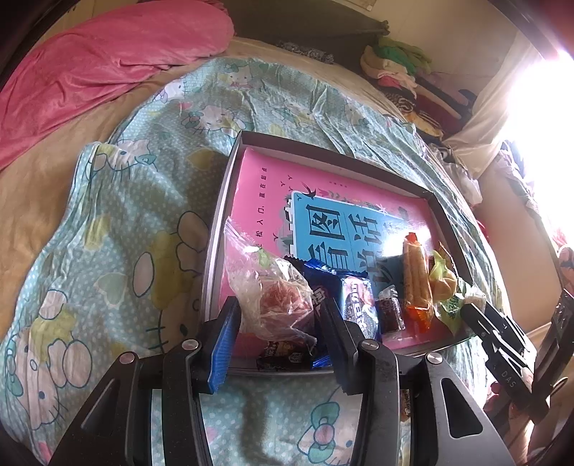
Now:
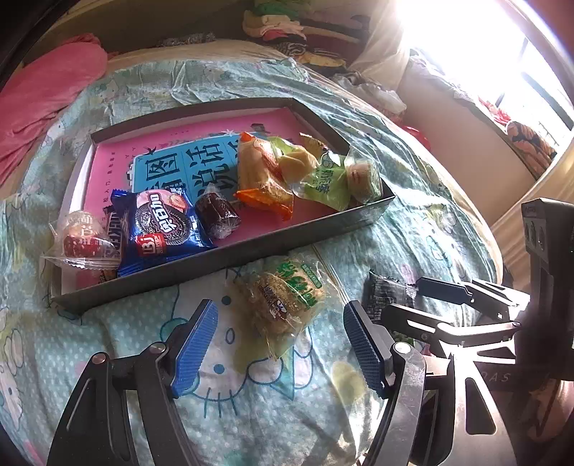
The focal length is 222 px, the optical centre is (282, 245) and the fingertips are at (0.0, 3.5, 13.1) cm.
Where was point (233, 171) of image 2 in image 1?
[392, 266]
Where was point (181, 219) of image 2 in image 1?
[369, 319]
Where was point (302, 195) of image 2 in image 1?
[438, 316]
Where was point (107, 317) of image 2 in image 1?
[264, 393]
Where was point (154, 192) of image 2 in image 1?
[354, 283]
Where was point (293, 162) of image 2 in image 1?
[445, 287]
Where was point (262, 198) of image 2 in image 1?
[422, 315]
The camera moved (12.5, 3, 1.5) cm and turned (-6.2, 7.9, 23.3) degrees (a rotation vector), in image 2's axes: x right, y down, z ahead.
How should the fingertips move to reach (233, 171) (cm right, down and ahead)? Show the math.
Match in image 1: (392, 266)
Lens distortion: too large to triangulate
Depth ≈ 20.9 cm
Right of the camera ≈ -4.9 cm
Down from the camera ≈ -7.4 cm
From the fingertips = (right, down, depth) - fingertips = (-4.9, -7.4, 20.9) - (0.0, 3.5, 13.1) = (-4.9, -10.9, 7.8) cm
If I closed now, would that point be between the fingertips? no
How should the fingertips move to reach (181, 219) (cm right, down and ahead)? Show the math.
Match in image 1: (369, 319)
Lens distortion: too large to triangulate
Depth ≈ 14.2 cm
Right of the camera ≈ -7.0 cm
Down from the camera ≈ -1.8 cm
From the fingertips = (right, down, depth) - fingertips = (-7.0, -1.8, 14.2) - (0.0, 3.5, 13.1) = (-7.0, -5.3, 1.1) cm
If I closed now, would that point be between the fingertips? no
